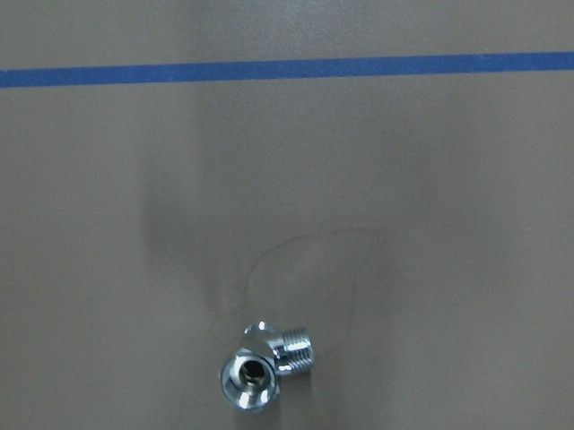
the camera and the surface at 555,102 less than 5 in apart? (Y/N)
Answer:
N.
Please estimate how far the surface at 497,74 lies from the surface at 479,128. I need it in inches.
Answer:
Approximately 1.3 in.
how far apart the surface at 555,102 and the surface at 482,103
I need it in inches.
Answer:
Estimated: 1.6 in.
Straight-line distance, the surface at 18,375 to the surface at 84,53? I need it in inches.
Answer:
Estimated: 7.5 in.
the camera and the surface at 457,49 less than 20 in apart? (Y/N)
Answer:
Y.
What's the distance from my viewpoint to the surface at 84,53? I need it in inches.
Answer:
Its depth is about 9.3 in.
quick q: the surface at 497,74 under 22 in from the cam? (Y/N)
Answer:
Y.
